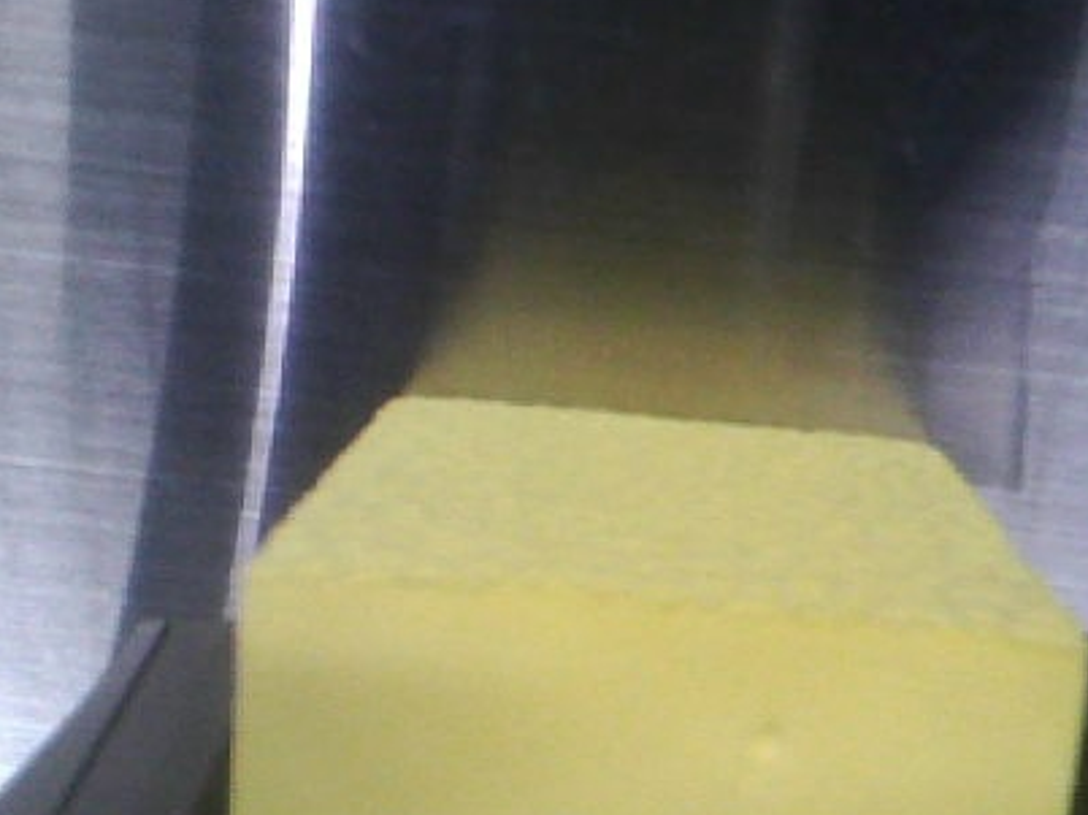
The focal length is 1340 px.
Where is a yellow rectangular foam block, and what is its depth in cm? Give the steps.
Position in the image: (656, 735)
Endpoints: (238, 724), (1073, 764)
Apparent size = √((1073 − 238)² + (764 − 724)²) = 836 px
True size ≈ 5.2 cm
Depth = focal length × true size / apparent size = 1340 × 5.2 / 836 = 8.3 cm
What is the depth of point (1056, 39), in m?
0.136
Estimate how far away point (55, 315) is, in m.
0.145
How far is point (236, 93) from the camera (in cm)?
13.9
